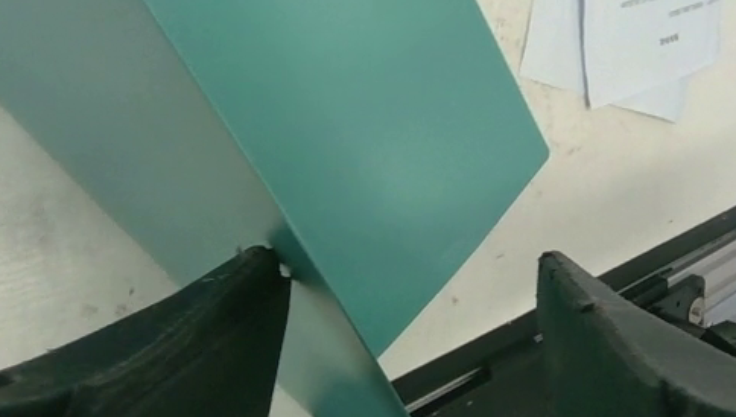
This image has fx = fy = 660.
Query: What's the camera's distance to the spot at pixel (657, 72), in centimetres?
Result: 54.3
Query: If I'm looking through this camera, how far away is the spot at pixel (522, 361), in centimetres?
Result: 51.8
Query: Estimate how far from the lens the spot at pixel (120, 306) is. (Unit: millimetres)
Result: 338
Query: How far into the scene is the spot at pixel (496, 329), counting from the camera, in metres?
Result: 0.496
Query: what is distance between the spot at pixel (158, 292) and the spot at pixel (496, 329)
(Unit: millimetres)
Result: 257
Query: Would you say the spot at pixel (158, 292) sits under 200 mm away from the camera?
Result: no
